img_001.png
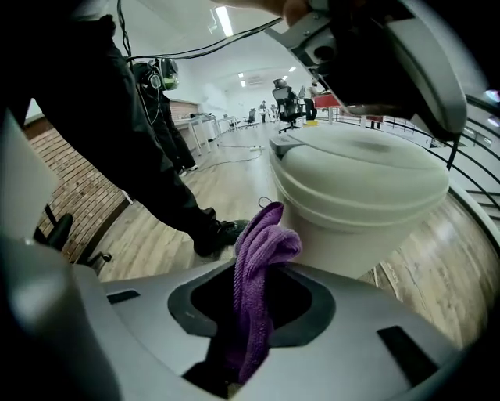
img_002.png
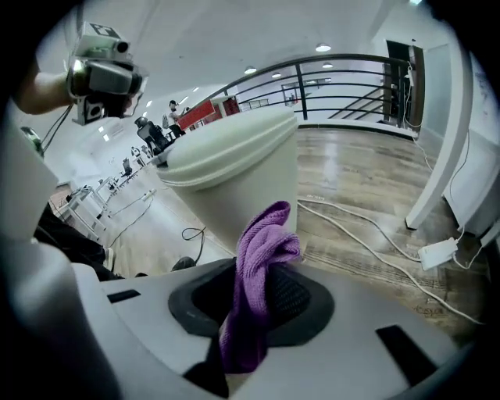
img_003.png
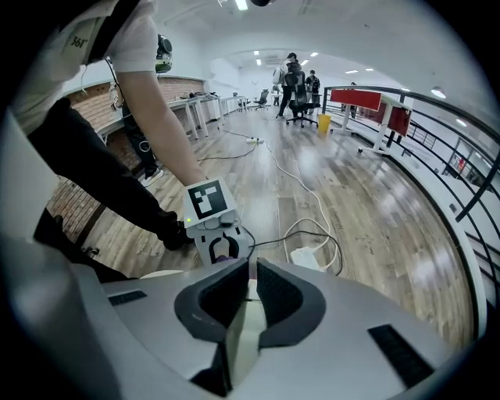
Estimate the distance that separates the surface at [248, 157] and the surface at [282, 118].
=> 2.480 meters
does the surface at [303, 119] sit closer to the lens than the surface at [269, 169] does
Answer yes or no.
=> no
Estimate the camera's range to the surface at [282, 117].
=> 2.808 meters
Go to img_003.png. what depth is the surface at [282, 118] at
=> 2.700 meters
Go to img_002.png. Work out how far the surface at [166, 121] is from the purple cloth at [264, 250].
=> 4.078 meters
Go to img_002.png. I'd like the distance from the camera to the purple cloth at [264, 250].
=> 0.089 meters
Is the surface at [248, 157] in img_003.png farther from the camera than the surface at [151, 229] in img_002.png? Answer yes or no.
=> yes
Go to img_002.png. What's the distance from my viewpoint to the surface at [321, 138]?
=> 1.080 meters
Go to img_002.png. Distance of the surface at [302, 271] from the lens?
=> 0.074 meters
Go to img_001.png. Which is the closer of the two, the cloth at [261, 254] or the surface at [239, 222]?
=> the cloth at [261, 254]
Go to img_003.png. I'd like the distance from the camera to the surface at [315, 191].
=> 0.725 meters
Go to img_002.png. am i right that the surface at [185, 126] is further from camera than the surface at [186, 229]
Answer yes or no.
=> yes
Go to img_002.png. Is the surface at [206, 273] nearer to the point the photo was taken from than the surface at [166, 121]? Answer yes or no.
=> yes
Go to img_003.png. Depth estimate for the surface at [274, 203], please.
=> 0.691 meters
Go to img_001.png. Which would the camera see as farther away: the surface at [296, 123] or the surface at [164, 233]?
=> the surface at [296, 123]
